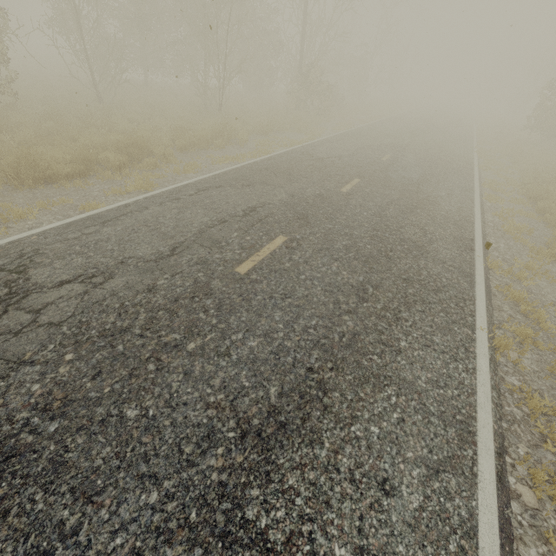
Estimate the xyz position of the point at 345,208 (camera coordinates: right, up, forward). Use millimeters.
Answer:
(1714, 1781, 7078)

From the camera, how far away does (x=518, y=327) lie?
4445mm

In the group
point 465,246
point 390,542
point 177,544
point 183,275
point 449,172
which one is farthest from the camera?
point 449,172

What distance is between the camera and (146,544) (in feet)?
6.37

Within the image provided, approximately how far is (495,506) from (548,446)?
4.15ft

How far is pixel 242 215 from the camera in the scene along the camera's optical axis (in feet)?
20.0

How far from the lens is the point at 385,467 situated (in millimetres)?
2545

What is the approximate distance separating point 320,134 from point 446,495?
16.0m

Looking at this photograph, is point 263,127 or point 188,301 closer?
point 188,301

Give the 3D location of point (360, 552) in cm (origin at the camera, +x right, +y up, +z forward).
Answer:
(62, -205, 207)

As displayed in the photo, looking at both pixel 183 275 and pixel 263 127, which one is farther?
pixel 263 127

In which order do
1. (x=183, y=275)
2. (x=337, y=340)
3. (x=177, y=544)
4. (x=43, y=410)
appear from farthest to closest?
1. (x=183, y=275)
2. (x=337, y=340)
3. (x=43, y=410)
4. (x=177, y=544)

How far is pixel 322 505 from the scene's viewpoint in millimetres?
2262

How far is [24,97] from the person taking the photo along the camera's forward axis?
13539mm

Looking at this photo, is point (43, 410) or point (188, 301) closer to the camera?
point (43, 410)

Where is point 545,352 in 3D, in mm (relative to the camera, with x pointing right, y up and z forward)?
(4076, -1133, 4242)

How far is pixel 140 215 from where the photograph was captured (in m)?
5.71

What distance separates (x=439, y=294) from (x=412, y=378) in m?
2.05

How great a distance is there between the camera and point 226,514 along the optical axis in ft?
6.98

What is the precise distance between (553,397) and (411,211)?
5.13 m

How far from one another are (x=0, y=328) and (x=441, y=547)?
15.8 ft

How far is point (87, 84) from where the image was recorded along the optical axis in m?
18.4
